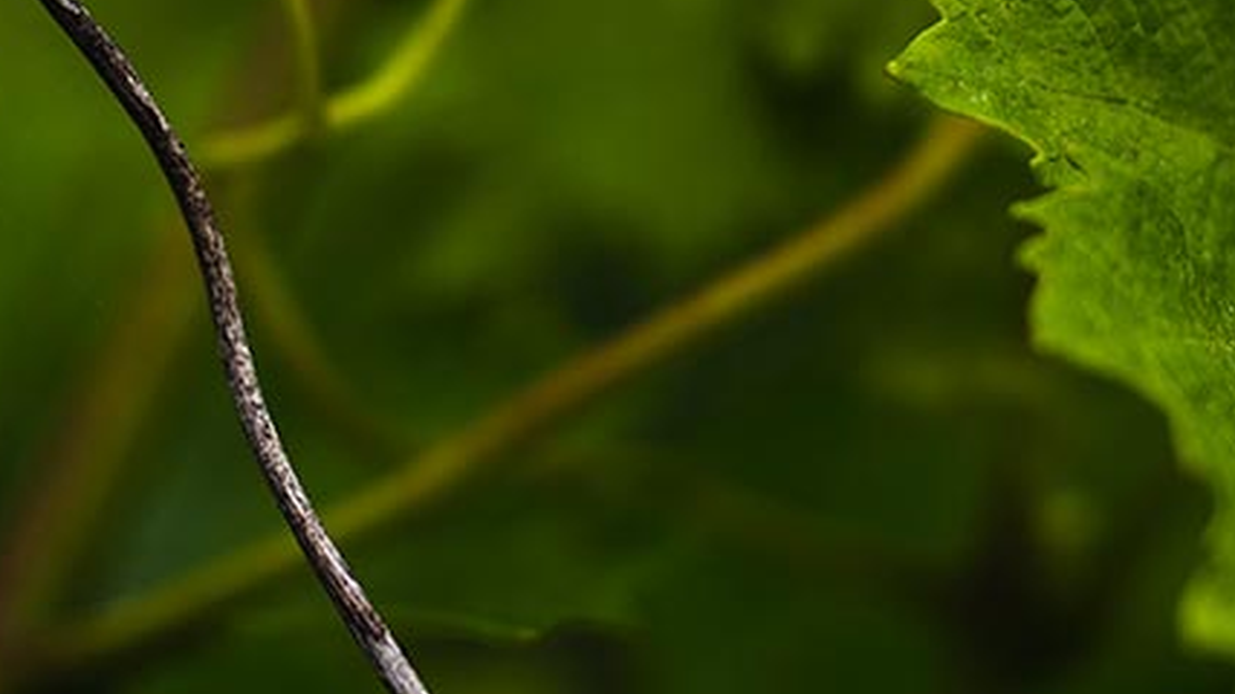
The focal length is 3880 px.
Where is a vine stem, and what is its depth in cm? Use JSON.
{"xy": [524, 412], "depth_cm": 35.6}
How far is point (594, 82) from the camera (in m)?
0.473
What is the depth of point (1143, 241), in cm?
29.5
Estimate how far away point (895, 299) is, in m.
0.430
